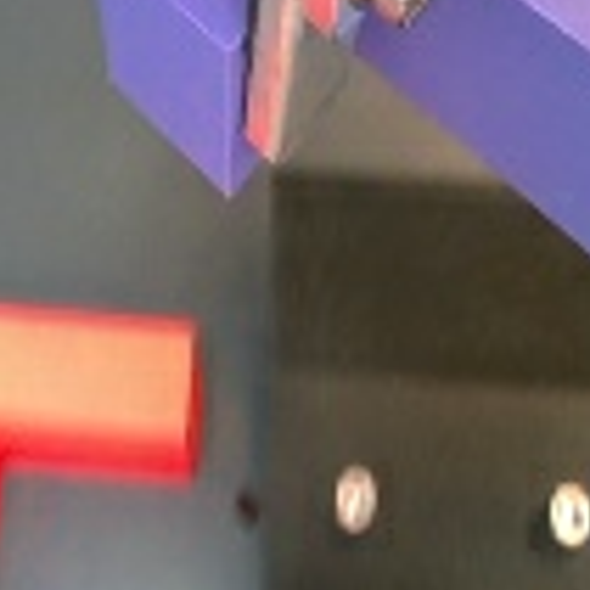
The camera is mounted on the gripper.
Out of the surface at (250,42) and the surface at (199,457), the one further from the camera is the surface at (199,457).
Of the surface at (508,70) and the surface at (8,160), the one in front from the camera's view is the surface at (508,70).
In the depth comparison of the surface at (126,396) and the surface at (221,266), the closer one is the surface at (126,396).
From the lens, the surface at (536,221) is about 22 cm away.
